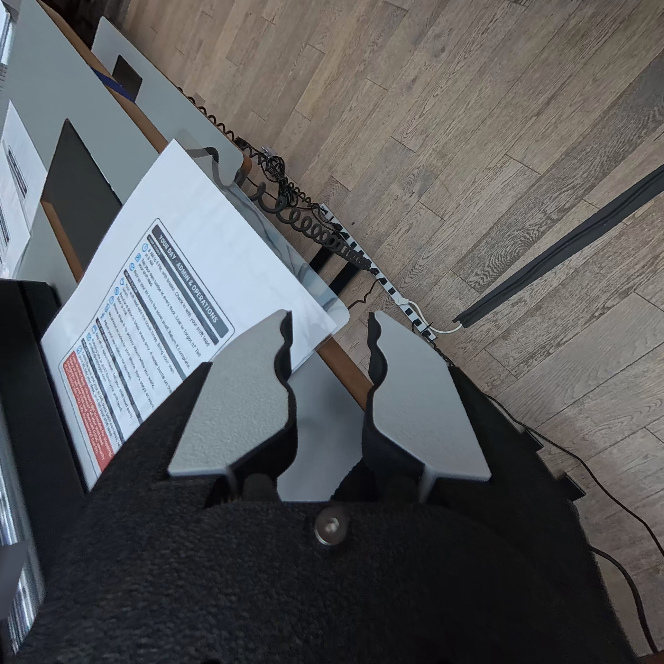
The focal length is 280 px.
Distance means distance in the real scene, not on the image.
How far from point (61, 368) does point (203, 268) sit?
19.2cm

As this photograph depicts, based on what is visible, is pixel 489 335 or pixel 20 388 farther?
pixel 489 335

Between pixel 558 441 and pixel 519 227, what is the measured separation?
32.50 inches

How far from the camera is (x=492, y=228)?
1.139 metres

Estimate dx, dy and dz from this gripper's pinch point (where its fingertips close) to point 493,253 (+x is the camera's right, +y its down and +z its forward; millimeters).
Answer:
(659, -313, 993)

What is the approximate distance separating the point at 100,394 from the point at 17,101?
1.652 ft

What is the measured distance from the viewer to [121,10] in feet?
8.619

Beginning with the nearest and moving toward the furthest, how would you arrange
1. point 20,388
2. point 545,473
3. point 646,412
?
point 545,473, point 20,388, point 646,412

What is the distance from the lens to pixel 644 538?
925 mm

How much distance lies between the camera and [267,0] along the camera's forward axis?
5.682ft

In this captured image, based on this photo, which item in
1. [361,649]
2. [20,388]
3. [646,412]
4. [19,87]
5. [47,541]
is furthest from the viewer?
[646,412]

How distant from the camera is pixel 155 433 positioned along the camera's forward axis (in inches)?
2.72

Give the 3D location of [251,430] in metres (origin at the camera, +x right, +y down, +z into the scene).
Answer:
(-0.020, 0.025, 0.071)

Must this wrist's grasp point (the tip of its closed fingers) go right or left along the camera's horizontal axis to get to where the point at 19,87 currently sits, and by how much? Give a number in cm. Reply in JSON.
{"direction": "left", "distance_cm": 45.5}

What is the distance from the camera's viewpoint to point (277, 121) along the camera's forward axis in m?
1.689

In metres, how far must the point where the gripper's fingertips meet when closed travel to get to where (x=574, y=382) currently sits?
1.254

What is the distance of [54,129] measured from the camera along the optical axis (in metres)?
0.342

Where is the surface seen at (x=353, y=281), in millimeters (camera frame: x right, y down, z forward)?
(111, -258, 1428)

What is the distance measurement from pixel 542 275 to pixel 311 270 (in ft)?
3.949

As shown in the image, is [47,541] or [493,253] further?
[493,253]

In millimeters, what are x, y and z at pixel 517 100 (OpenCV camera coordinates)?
(730, -911, 1097)

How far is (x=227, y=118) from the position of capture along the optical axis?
6.231 ft

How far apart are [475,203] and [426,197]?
207 mm

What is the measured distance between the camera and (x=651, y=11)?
914 mm

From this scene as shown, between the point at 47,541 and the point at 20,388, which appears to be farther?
the point at 20,388

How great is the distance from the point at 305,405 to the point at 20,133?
23.51 inches

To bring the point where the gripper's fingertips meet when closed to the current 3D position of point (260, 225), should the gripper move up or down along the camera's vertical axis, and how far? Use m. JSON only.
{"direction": "up", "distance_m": 0.067}
